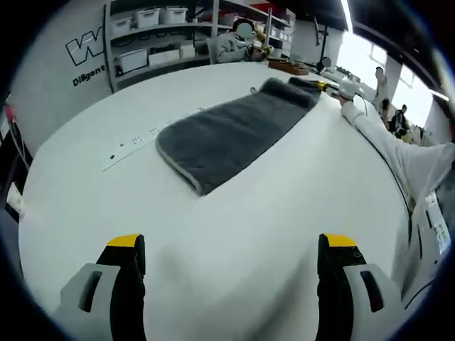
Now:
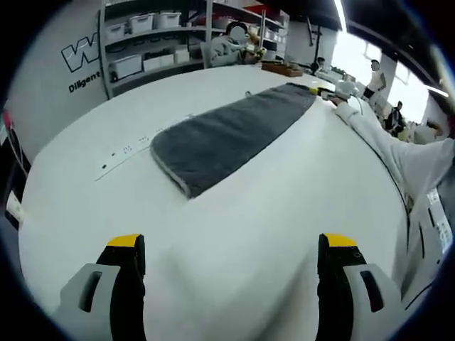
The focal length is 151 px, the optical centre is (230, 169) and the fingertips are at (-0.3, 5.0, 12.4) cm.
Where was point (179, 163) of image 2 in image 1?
[187, 158]
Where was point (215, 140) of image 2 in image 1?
[222, 135]
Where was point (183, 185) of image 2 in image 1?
[194, 182]
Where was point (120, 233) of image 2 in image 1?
[121, 233]
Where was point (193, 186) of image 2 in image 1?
[205, 183]
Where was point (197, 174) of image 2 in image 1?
[204, 170]
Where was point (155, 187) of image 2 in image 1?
[163, 183]
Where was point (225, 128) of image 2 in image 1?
[234, 124]
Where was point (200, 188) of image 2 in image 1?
[211, 185]
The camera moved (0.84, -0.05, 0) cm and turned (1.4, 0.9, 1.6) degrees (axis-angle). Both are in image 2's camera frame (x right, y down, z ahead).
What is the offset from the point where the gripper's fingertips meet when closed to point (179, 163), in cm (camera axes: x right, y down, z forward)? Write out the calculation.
Match in image 1: (187, 158)
Lens distortion: small
Without the rotation = (187, 158) rotated by (-1.4, -0.9, -1.6) degrees = (184, 163)
Shift in x = 184 - 179 = 5 px, too small to triangulate
Depth ≈ 21.6 cm
Right of the camera ≈ -7.6 cm
Down from the camera ≈ -1.0 cm
Offset = (right, down, depth) - fingertips = (-7.6, -1.0, 21.6) - (-0.3, 5.0, 12.4) = (-7.3, -6.0, 9.2) cm
Between the fingers? no
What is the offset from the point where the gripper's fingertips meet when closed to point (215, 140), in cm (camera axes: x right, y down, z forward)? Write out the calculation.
Match in image 1: (222, 135)
Lens distortion: small
Without the rotation = (222, 135) rotated by (-1.4, -0.9, -1.6) degrees = (219, 139)
Shift in x = 219 - 215 = 4 px, too small to triangulate
Depth ≈ 25.9 cm
Right of the camera ≈ -2.7 cm
Down from the camera ≈ -5.2 cm
Offset = (right, down, depth) - fingertips = (-2.7, -5.2, 25.9) - (-0.3, 5.0, 12.4) = (-2.4, -10.2, 13.5) cm
Between the fingers? no
